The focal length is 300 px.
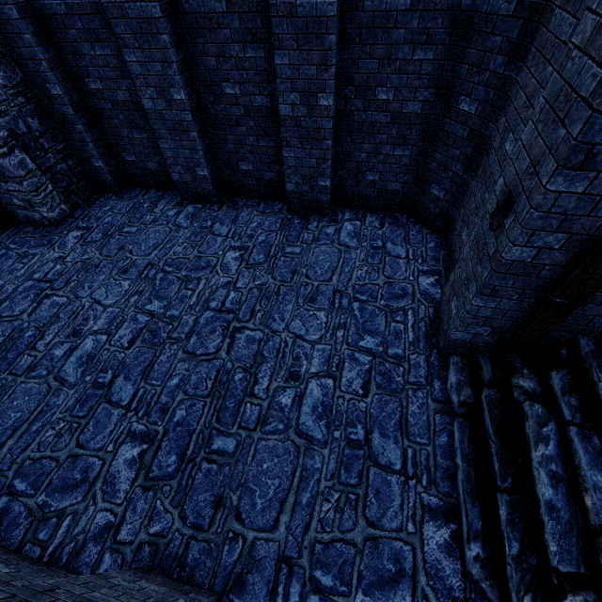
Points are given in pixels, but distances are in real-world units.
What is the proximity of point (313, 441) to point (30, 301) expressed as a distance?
582 centimetres

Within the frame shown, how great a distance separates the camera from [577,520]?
290 cm

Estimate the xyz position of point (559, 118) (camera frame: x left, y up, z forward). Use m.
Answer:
(-2.05, 1.44, 2.39)

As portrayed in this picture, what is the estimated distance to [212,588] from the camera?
311cm

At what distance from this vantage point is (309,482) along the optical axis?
3662 mm

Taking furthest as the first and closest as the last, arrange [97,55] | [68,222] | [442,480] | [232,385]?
[68,222]
[97,55]
[232,385]
[442,480]

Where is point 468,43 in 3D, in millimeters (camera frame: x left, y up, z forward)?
(-2432, 3726, 4359)

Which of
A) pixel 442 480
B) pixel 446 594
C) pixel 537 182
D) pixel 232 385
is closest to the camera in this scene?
pixel 537 182

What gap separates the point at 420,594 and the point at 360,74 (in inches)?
277

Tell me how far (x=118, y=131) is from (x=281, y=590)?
28.7 feet

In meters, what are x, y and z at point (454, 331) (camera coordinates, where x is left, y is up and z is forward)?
(-2.08, -0.41, 4.08)

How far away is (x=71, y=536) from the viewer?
3422mm

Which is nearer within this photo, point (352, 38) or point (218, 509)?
point (218, 509)

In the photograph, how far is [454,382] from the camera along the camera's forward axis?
13.9 feet

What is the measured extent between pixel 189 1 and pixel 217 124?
5.98 feet

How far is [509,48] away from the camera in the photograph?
3992 mm

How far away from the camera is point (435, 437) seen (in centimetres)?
391

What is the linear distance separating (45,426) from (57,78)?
650 cm

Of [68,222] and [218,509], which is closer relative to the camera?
[218,509]

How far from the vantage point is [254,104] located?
5785 millimetres

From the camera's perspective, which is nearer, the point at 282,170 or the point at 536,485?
the point at 536,485

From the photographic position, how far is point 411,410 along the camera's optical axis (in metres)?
4.14

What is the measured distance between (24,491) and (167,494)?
1.80 metres
